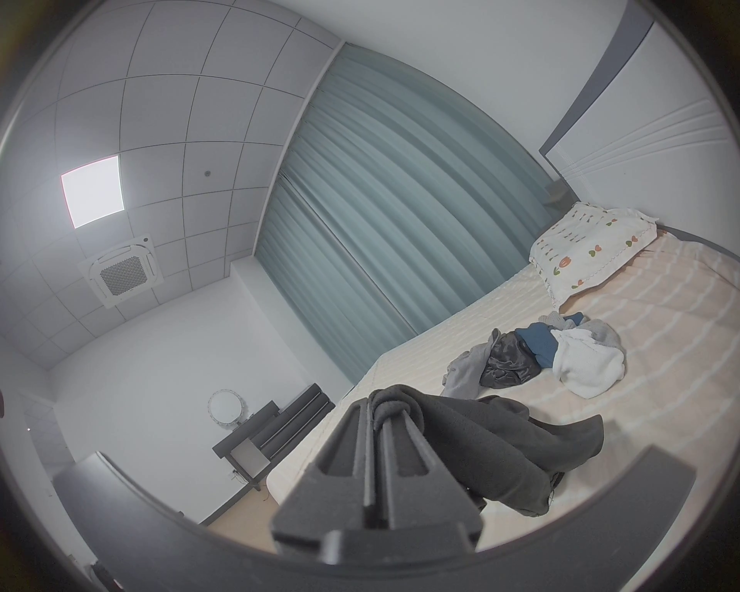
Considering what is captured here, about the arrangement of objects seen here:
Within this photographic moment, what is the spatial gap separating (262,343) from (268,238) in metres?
1.66

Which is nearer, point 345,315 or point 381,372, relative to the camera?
point 381,372

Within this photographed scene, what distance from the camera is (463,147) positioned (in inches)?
45.56

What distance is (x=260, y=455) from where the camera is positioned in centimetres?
184.8

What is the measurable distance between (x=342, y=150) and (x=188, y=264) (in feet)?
8.39

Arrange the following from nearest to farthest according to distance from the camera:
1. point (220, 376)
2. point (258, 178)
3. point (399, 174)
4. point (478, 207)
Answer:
point (478, 207), point (399, 174), point (258, 178), point (220, 376)

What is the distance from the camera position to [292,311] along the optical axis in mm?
3148

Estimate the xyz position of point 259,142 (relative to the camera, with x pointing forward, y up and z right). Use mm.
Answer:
(1643, 1652, -1172)

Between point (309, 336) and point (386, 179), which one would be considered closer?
point (386, 179)

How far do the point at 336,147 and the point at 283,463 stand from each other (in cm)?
260.5

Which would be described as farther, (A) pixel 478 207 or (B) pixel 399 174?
(B) pixel 399 174

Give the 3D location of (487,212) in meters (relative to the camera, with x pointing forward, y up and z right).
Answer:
(1.257, 0.608, 0.862)

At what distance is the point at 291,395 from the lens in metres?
2.76

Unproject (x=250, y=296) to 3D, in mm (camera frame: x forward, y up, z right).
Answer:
(2914, -8, -1893)

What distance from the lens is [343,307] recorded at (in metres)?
2.46

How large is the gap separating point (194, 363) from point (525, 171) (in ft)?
13.77

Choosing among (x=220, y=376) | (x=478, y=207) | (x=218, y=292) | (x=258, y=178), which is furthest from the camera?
(x=218, y=292)

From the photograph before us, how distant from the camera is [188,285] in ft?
8.19

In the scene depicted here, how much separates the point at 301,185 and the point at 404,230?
1.36m

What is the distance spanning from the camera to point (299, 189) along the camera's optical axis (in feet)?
6.90

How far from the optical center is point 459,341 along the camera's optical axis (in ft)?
3.07

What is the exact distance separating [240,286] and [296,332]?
49.99 inches

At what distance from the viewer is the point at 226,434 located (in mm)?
1987
